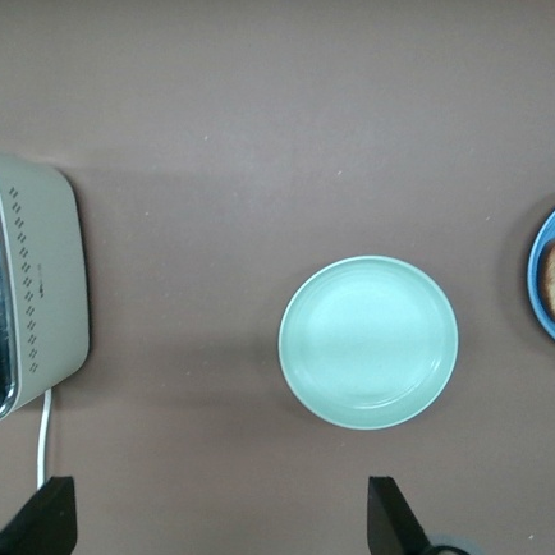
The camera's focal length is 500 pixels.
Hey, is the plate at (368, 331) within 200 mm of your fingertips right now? No
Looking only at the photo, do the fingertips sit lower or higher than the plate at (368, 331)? Lower
